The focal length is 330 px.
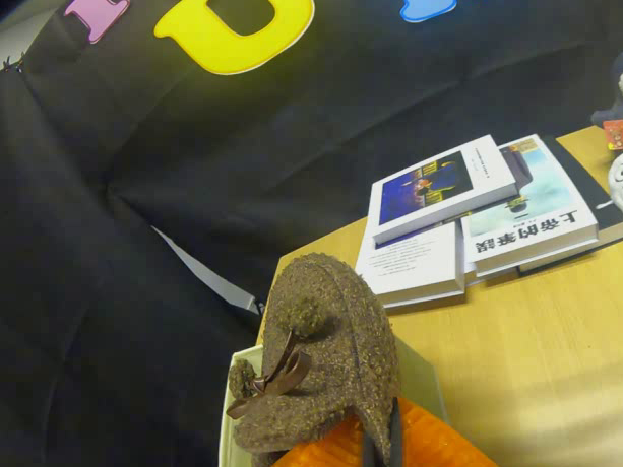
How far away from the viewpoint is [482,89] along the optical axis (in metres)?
0.54

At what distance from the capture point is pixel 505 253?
33.5 cm

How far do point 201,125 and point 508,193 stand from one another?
65.6 centimetres

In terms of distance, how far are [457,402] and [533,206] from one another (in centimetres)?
29.2

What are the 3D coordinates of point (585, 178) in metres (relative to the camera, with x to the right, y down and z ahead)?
(0.375, -0.107, 0.349)

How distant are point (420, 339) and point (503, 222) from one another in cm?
20.8

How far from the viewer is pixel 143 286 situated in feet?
2.76

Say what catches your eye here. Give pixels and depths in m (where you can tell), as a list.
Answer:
- wooden table (587,372): 0.221 m
- brown felted shoe (323,361): 0.126 m
- dark bow (272,377)
- storage box (229,422)

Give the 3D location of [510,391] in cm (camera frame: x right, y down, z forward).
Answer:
(20.7, 19.2, 27.0)

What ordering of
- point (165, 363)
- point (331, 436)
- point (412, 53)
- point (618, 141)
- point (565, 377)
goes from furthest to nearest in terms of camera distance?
point (165, 363), point (412, 53), point (618, 141), point (565, 377), point (331, 436)

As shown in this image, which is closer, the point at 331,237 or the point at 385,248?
the point at 385,248

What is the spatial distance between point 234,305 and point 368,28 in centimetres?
105.4

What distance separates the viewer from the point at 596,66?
397 millimetres

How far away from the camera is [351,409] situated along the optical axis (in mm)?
104

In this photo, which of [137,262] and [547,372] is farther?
[137,262]

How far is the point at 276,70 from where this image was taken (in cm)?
60.7

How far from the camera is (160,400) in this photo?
0.70m

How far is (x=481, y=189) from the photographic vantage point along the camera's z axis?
15.69 inches
